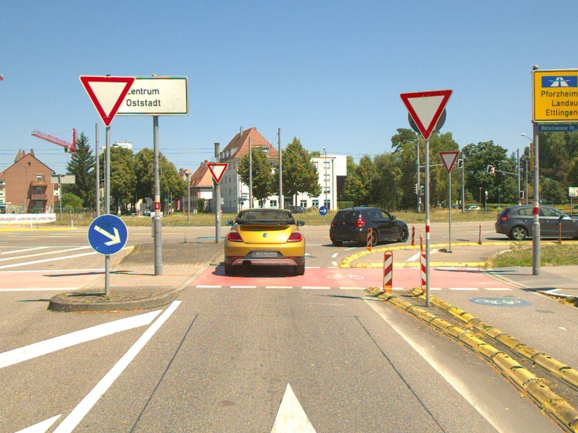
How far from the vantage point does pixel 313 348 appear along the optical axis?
7.04 m

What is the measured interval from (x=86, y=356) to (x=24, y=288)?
7202mm

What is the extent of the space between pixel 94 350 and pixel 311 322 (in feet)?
9.65

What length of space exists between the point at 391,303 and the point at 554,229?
1838 cm

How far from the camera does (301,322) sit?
8536 mm

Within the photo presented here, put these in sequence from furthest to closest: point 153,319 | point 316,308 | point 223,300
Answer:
point 223,300 → point 316,308 → point 153,319

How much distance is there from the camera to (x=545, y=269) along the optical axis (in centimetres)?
1544

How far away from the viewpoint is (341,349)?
7005mm

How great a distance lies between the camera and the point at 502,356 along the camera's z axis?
21.2ft

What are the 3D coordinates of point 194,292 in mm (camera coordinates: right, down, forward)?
(-1672, 1279, 11274)

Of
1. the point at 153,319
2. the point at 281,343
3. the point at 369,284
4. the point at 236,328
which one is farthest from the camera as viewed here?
the point at 369,284

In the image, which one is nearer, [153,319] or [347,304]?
[153,319]

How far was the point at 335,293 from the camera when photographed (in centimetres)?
1140

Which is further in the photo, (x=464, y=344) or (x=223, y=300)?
(x=223, y=300)

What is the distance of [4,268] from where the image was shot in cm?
1795

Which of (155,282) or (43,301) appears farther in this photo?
(155,282)

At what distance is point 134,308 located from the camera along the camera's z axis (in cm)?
922

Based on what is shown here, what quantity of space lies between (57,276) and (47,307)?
5391 millimetres

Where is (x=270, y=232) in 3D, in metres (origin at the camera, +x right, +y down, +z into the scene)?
(-0.39, 0.32, 13.58)

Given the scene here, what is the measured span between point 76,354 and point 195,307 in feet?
10.5

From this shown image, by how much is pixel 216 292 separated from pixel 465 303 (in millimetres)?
4279

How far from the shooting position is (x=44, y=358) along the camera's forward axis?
642 cm

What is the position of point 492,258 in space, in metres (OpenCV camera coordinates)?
(5.69, 1.11, 17.80)
